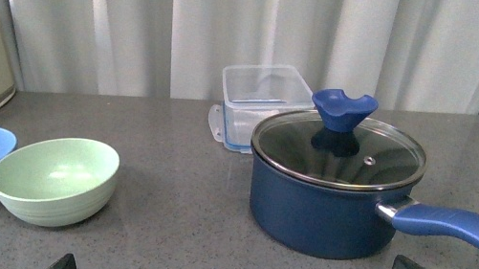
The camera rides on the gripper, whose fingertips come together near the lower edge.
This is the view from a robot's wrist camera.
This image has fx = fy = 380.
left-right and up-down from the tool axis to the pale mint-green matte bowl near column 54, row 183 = left by 7.2 in, down by 6.6 in
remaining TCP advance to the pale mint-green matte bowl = 12.8 in
